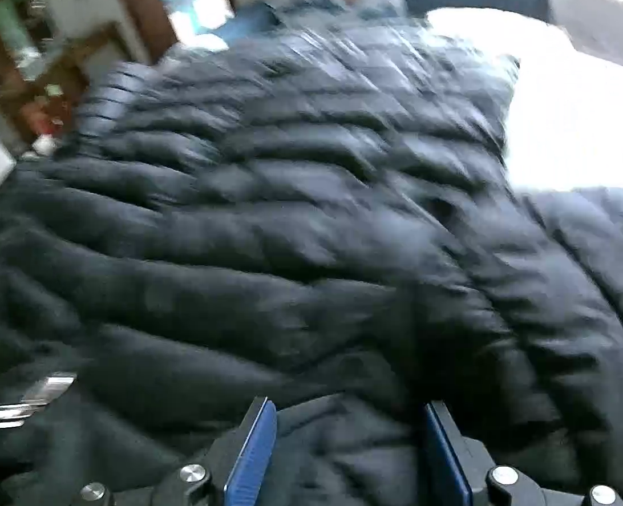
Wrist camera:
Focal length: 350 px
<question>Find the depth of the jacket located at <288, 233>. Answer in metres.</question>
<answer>0.181 m</answer>
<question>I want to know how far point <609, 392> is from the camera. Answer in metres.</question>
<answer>0.078 m</answer>
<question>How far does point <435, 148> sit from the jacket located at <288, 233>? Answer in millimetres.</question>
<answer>101 mm</answer>
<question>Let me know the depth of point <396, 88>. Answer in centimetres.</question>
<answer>23.9 cm</answer>
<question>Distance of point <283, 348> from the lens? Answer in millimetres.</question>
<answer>147 mm</answer>
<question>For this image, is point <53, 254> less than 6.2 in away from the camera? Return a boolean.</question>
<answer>False</answer>
